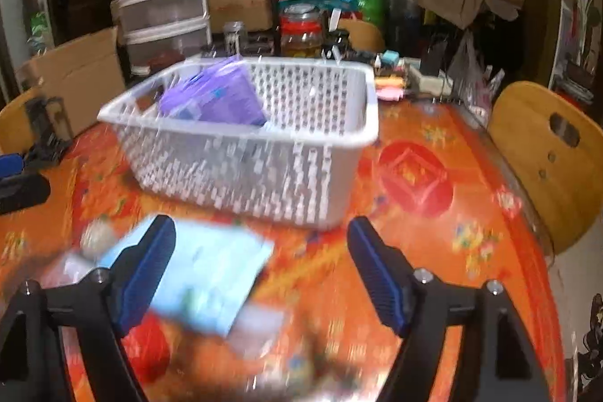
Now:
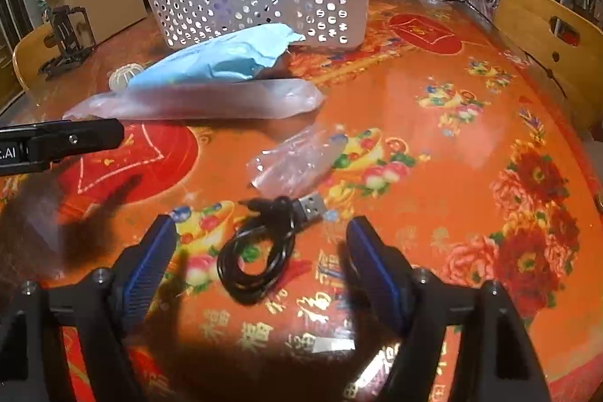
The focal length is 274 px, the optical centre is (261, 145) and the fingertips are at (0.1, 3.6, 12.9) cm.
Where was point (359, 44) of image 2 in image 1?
[340, 218]
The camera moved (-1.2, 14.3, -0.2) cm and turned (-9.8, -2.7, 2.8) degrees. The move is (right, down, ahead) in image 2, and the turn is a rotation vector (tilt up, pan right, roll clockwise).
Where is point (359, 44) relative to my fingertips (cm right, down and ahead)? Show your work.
Match in image 1: (340, 218)
Lens distortion: too large to triangulate
Depth by eye ≈ 28.0 cm
Right of the camera ≈ 11.1 cm
Down from the camera ≈ -11.4 cm
From the fingertips = (right, down, depth) - fingertips = (11.1, -11.4, 28.0) - (0.1, 3.6, 12.9) = (11.0, -15.0, 15.1) cm
Between the fingers? no
